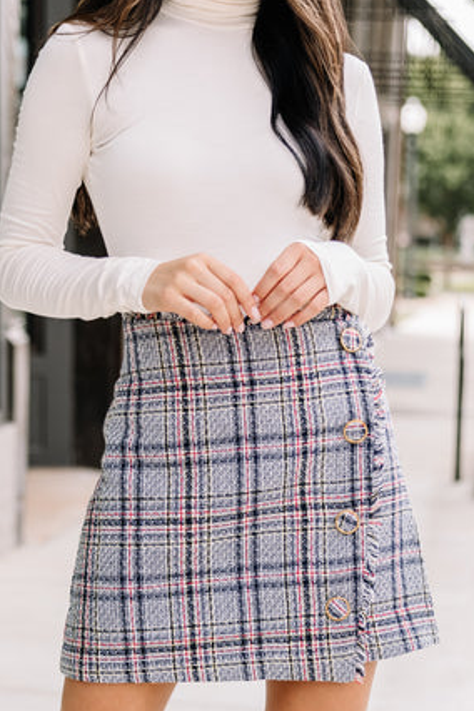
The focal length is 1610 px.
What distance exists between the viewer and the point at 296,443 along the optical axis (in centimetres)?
217

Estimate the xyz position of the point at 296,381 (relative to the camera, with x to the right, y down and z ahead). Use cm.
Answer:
(8, 4, 219)

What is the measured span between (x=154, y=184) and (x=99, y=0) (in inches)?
12.0

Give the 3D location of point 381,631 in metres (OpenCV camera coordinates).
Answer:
(0.20, 0.38, 2.20)

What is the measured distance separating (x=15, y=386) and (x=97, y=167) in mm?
5331

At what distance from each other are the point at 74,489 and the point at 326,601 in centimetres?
722

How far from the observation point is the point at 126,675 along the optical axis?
214cm

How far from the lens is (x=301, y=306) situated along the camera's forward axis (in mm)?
2089

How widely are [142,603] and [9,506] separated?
527cm

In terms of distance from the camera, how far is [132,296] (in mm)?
2080

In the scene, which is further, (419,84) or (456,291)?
(456,291)

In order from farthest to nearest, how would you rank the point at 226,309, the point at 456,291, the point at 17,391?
the point at 456,291 → the point at 17,391 → the point at 226,309

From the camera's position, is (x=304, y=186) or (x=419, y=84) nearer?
(x=304, y=186)

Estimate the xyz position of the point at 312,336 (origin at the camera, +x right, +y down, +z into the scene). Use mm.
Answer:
(104, -26, 2210)

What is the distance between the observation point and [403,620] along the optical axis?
2232mm

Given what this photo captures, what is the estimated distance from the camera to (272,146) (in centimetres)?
219

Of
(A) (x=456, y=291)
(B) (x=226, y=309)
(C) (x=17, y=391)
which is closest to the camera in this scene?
(B) (x=226, y=309)

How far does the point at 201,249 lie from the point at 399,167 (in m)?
27.0

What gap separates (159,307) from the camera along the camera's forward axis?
2044mm

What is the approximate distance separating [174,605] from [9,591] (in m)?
4.50

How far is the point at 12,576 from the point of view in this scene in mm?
6850

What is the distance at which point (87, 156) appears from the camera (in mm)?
2242
